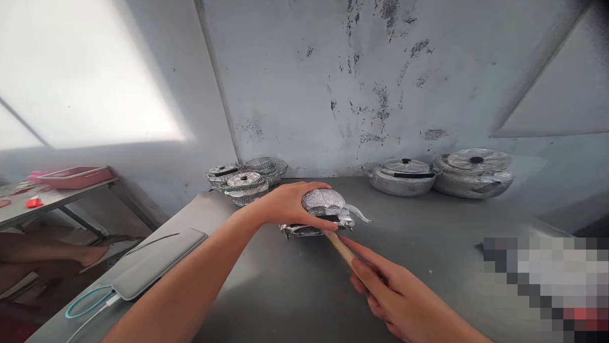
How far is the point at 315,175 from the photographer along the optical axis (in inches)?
27.49

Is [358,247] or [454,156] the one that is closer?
[358,247]

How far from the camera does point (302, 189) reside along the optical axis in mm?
278

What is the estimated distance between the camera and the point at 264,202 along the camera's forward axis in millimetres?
240

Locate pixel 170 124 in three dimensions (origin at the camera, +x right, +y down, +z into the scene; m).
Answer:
(-0.545, -0.258, 0.556)

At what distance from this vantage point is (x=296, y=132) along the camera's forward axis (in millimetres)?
586

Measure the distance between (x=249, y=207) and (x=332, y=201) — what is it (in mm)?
150

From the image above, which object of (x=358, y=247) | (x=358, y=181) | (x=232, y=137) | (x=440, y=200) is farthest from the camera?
(x=358, y=181)

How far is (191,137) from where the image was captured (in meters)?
0.591

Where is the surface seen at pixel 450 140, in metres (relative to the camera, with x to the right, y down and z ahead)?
(0.457, -0.130, 0.604)

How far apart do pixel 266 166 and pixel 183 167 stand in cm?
52.0

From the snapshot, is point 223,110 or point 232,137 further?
point 232,137

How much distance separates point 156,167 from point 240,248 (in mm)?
917

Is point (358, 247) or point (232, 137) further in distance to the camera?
point (232, 137)

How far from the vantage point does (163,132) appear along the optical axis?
58.4 centimetres

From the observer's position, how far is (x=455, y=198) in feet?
1.607

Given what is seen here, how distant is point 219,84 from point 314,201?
568 millimetres

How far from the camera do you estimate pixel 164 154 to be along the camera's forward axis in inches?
26.32

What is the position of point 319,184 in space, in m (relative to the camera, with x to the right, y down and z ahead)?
(0.027, 0.033, 0.311)

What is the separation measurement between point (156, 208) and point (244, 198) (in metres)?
1.173

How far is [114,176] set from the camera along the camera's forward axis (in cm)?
77.0

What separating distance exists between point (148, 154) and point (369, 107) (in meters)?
1.014

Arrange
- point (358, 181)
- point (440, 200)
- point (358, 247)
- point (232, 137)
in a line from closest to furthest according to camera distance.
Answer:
point (358, 247), point (440, 200), point (232, 137), point (358, 181)
